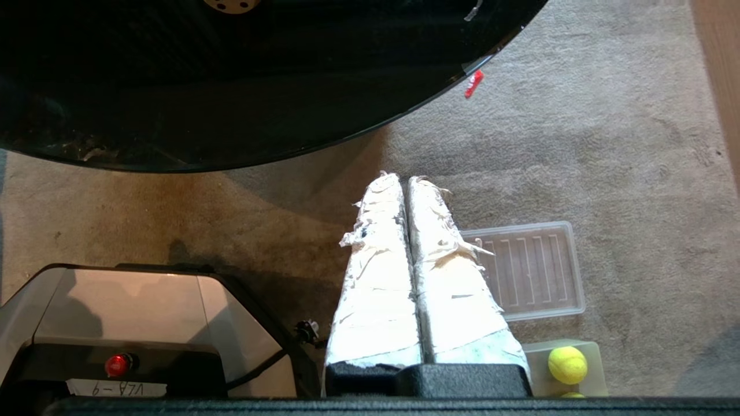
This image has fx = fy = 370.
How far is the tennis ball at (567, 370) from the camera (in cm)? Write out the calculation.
Physical span: about 6.8 cm
Edges: (567, 346), (567, 385)
Span in pixels = 385 - 346 = 39 px
Depth = focal length * physical span / span in pixels = 370 * 6.8 / 39 = 64.5 cm
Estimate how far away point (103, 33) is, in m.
0.344
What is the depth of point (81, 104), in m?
0.334
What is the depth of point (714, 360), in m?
0.715
